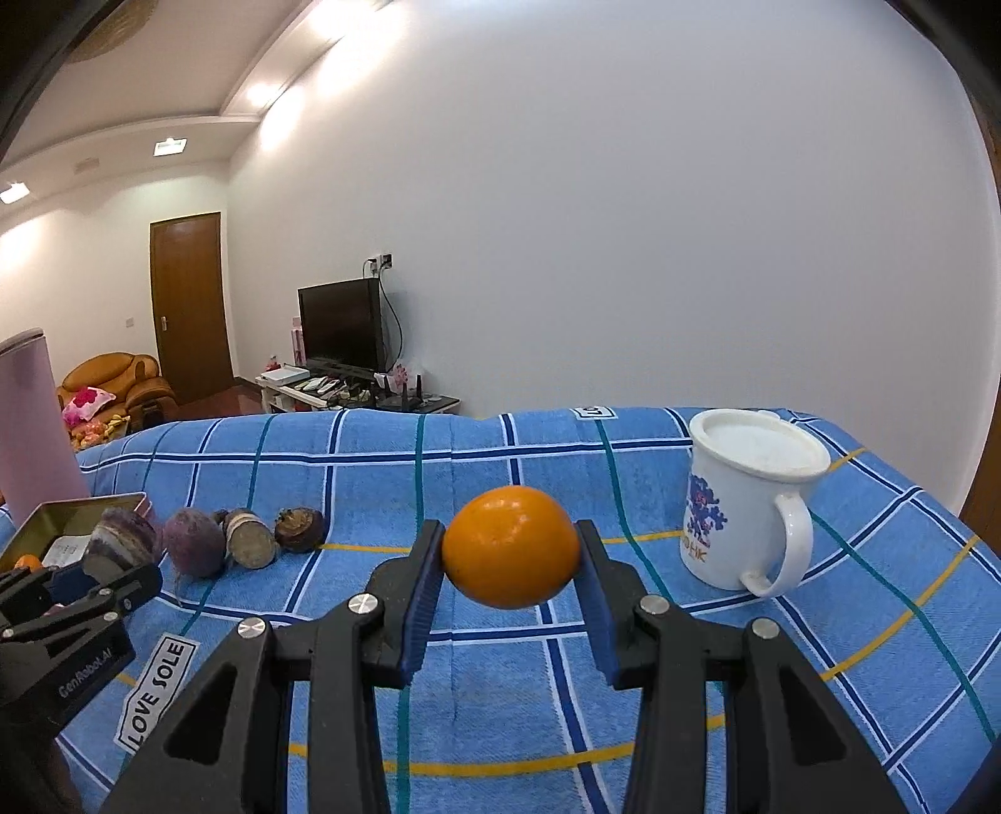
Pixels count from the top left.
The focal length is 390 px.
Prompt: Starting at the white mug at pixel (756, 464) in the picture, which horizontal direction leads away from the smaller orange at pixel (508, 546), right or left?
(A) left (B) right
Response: (B)

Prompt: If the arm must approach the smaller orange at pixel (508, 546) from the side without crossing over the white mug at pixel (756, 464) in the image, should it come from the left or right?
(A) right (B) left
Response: (B)

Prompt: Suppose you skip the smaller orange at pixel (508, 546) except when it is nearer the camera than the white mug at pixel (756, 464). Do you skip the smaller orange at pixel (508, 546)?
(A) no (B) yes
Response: (A)

